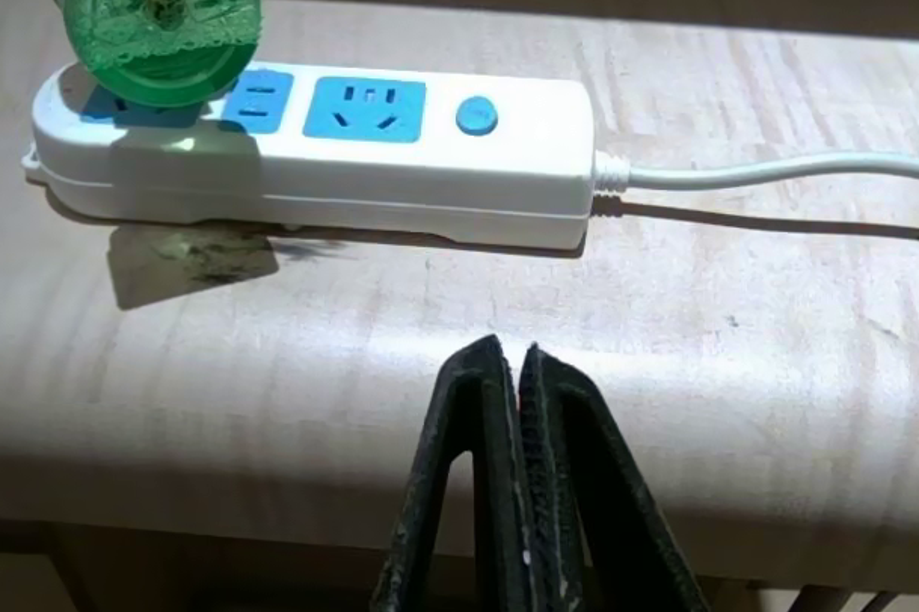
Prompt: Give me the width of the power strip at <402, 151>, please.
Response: Around 52 millimetres.

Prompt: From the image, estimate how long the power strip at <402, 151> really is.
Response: Around 170 millimetres.

